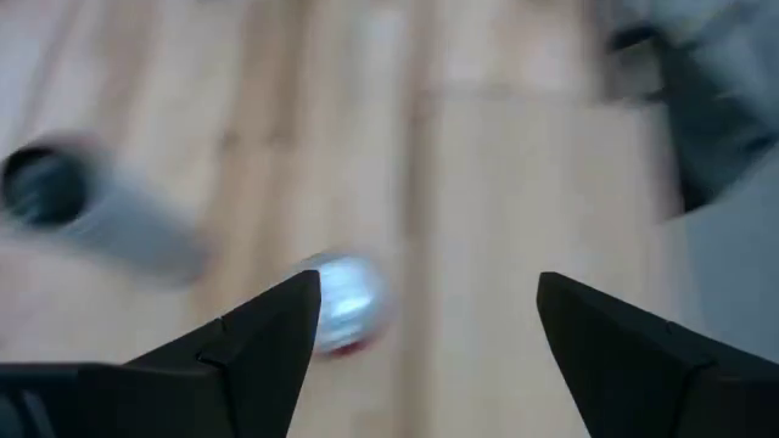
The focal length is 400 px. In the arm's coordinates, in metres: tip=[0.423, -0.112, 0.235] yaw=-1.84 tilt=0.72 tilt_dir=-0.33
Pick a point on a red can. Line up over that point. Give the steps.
Red can: pixel (341, 303)
Where the gripper would land: (390, 342)
Offset right in the image ≈ -0.033 m
Offset up in the image ≈ 0.012 m
Image right, in the arm's axes = (cos(yaw), sin(yaw)) = (cos(-1.84), sin(-1.84)) = (-0.266, -0.964)
Image up, in the arm's axes = (-sin(yaw), cos(yaw)) = (0.964, -0.266)
Move = offset right · image right + offset up · image up = -0.033 · (-0.266, -0.964) + 0.012 · (0.964, -0.266) = (0.020, 0.029) m
New position = tip + move = (0.423, -0.112) + (0.020, 0.029) = (0.443, -0.083) m
Distance to move = √(0.020² + 0.029²) = 0.035 m
Already lined up (within 0.02 m)? 0.035 ≥ 0.02, so no
